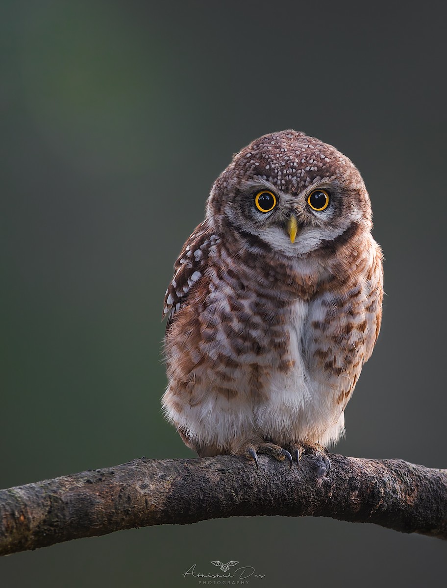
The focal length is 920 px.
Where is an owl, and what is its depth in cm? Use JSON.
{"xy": [273, 304], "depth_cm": 47.4}
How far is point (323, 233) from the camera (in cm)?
47.9
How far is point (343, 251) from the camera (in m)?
0.48
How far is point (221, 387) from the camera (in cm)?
48.2
